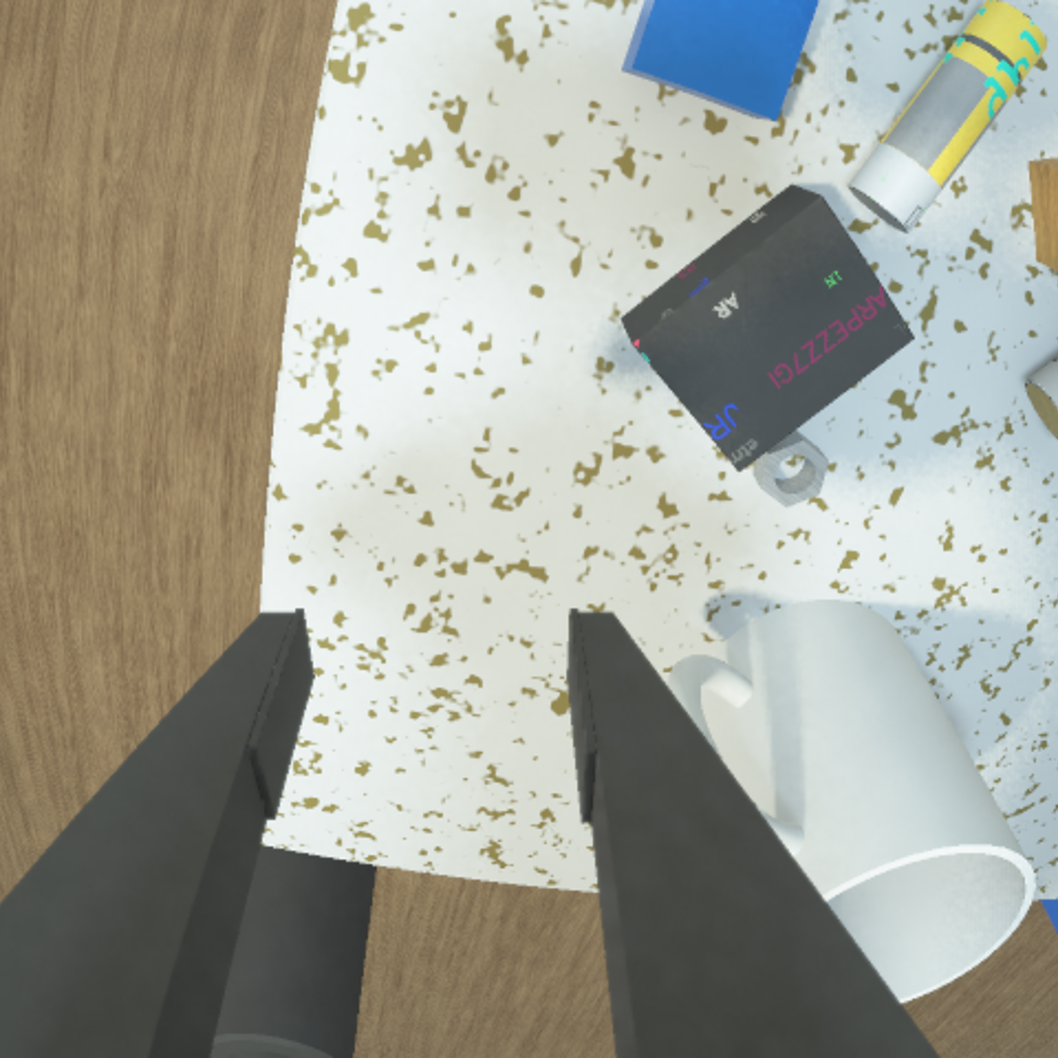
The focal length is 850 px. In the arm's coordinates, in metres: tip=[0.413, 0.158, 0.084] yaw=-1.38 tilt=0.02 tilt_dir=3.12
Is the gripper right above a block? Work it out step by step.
Block: at (724, 49)
Where the gripper would land: (472, 358)
Offset right in the picture ≈ 0.060 m
Offset up in the picture ≈ 0.086 m
Picture right, in the arm's axes = (cos(yaw), sin(yaw)) = (cos(-1.38), sin(-1.38)) = (0.190, -0.982)
Picture up, in the arm's axes = (-sin(yaw), cos(yaw)) = (0.982, 0.190)
Move = offset right × picture right + offset up × picture up = 0.060 × (0.190, -0.982) + 0.086 × (0.982, 0.190) = (0.096, -0.043) m
Goal = tip + move = (0.413, 0.158) + (0.096, -0.043) = (0.509, 0.115) m
Distance to move = √(0.096² + (-0.043)²) = 0.105 m
Lined up (within 0.02 m)? 0.105 ≥ 0.02, so no
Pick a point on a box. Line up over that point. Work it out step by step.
Box: at (768, 325)
Where the gripper would land: (472, 358)
Offset right in the picture ≈ 0.075 m
Offset up in the picture ≈ 0.018 m
Picture right, in the arm's axes = (cos(yaw), sin(yaw)) = (cos(-1.38), sin(-1.38)) = (0.190, -0.982)
Picture up, in the arm's axes = (-sin(yaw), cos(yaw)) = (0.982, 0.190)
Move = offset right × picture right + offset up × picture up = 0.075 × (0.190, -0.982) + 0.018 × (0.982, 0.190) = (0.032, -0.070) m
Goal = tip + move = (0.413, 0.158) + (0.032, -0.070) = (0.445, 0.088) m
Distance to move = √(0.032² + (-0.070)²) = 0.077 m
Lined up to begin with (within 0.02 m)? 0.077 ≥ 0.02, so no
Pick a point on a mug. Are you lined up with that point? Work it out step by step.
Mug: at (865, 785)
Where the gripper would land: (472, 358)
Offset right in the picture ≈ 0.103 m
Offset up in the picture ≈ -0.085 m
Picture right, in the arm's axes = (cos(yaw), sin(yaw)) = (cos(-1.38), sin(-1.38)) = (0.190, -0.982)
Picture up, in the arm's axes = (-sin(yaw), cos(yaw)) = (0.982, 0.190)
Move = offset right × picture right + offset up × picture up = 0.103 × (0.190, -0.982) + (-0.085) × (0.982, 0.190) = (-0.064, -0.117) m
Goal = tip + move = (0.413, 0.158) + (-0.064, -0.117) = (0.349, 0.041) m
Distance to move = √((-0.064)² + (-0.117)²) = 0.133 m
Lined up (within 0.02 m)? 0.133 ≥ 0.02, so no
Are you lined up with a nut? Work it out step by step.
Nut: at (801, 479)
Where the gripper would land: (472, 358)
Offset right in the picture ≈ 0.099 m
Offset up in the picture ≈ -0.035 m
Picture right, in the arm's axes = (cos(yaw), sin(yaw)) = (cos(-1.38), sin(-1.38)) = (0.190, -0.982)
Picture up, in the arm's axes = (-sin(yaw), cos(yaw)) = (0.982, 0.190)
Move = offset right × picture right + offset up × picture up = 0.099 × (0.190, -0.982) + (-0.035) × (0.982, 0.190) = (-0.016, -0.104) m
Goal = tip + move = (0.413, 0.158) + (-0.016, -0.104) = (0.397, 0.054) m
Distance to move = √((-0.016)² + (-0.104)²) = 0.105 m
Lined up (within 0.02 m)? 0.105 ≥ 0.02, so no
